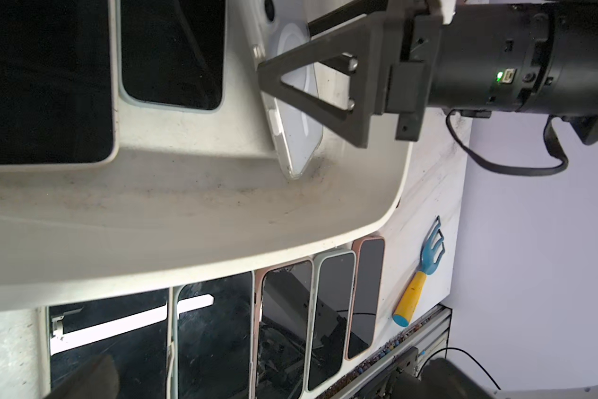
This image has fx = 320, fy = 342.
- Where do I need to move, side to side and up and down, to be pointing at the phone seen at (275, 22)? Answer in a sentence.
- Correction is 0 in right and 3 in up.
- how far forward must the claw go to be level with the phone seen at (275, 22)
Tell me briefly.
- Roughly 8 in.
